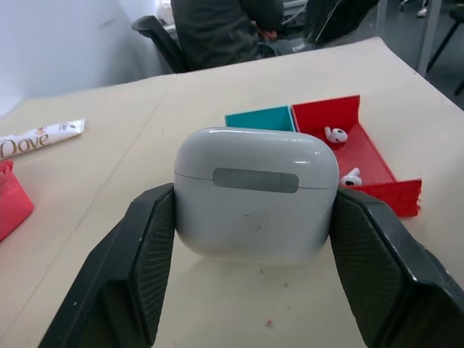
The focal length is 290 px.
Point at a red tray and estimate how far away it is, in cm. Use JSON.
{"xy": [338, 112], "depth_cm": 31.8}
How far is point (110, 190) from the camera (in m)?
0.337
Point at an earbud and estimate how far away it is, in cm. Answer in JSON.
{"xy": [336, 135], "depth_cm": 30.4}
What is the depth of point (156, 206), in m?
0.081
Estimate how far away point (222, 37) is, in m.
0.970
